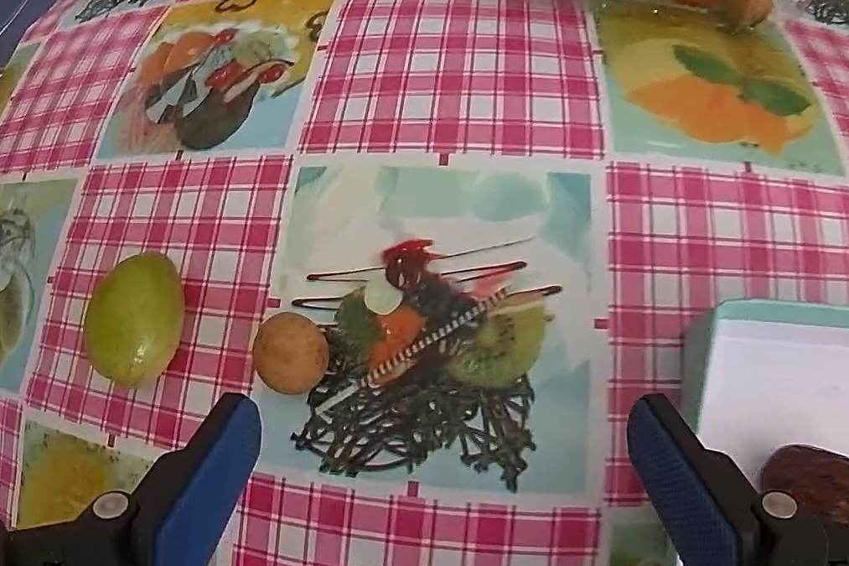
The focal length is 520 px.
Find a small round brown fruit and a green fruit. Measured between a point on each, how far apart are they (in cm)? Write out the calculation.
Small round brown fruit: at (291, 355), depth ≈ 15.5 cm
Green fruit: at (137, 310), depth ≈ 15.5 cm
Difference in the image plane ≈ 5.9 cm
Depth difference = 15.5 − 15.5 = 0.0 cm
Total distance = √(difference in the image plane² + depth difference²) = √(5.9² + 0.0²) = 5.9 cm
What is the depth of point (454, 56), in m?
0.216
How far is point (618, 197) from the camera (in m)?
0.183
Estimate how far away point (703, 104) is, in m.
0.194
